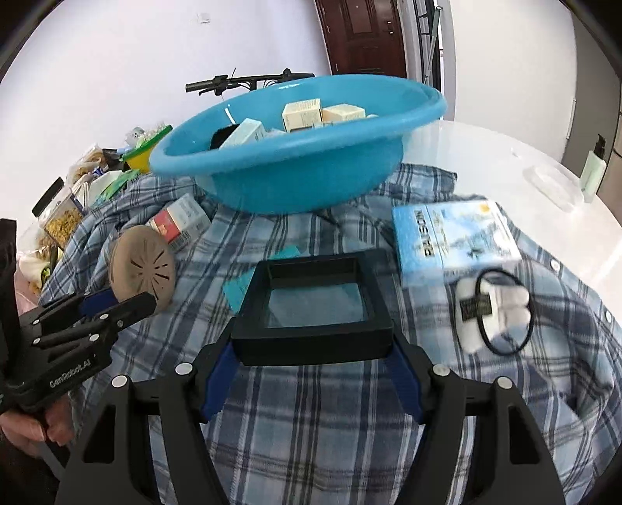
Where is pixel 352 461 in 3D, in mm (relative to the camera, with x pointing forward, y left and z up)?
(97, -24, -114)

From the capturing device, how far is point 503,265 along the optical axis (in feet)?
0.385

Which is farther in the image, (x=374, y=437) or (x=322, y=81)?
(x=322, y=81)

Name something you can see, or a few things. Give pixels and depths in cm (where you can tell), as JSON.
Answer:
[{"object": "black hair tie", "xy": [505, 311]}, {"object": "plaid cloth", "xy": [311, 427], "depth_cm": 11.7}, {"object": "black square frame box", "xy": [317, 303]}]

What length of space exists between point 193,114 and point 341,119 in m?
0.962

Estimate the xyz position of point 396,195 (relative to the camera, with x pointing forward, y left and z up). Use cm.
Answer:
(22.6, -8.8, 6.6)

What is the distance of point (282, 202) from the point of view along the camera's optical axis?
0.199 m

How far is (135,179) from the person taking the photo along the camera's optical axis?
0.353 m

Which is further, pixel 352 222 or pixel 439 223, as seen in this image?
pixel 352 222

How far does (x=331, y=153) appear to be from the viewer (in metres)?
0.152

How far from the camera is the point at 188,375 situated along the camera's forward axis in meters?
0.067

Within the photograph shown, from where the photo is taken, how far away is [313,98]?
1.123 feet

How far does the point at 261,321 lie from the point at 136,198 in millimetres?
324

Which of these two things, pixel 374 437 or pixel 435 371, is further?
pixel 374 437

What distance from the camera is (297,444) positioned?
112 millimetres

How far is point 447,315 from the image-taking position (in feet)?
0.442

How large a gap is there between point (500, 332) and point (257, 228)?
0.730 ft

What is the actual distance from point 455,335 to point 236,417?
0.502ft
